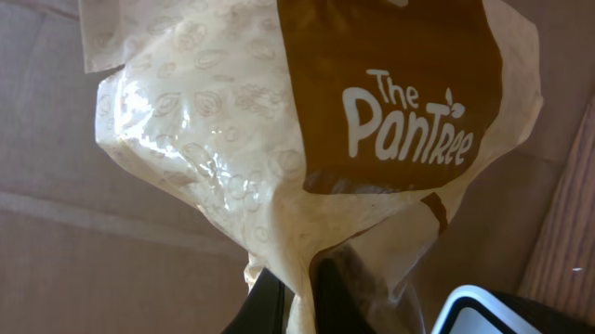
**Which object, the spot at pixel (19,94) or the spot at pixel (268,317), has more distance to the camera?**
The spot at pixel (19,94) is deeper.

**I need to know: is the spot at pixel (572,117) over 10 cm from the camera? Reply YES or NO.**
YES.

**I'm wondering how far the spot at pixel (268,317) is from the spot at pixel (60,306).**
The distance is about 27.9 cm.

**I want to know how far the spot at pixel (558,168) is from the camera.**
Looks like 25.5 cm.

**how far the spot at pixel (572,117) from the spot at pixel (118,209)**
The distance is about 37.6 cm.

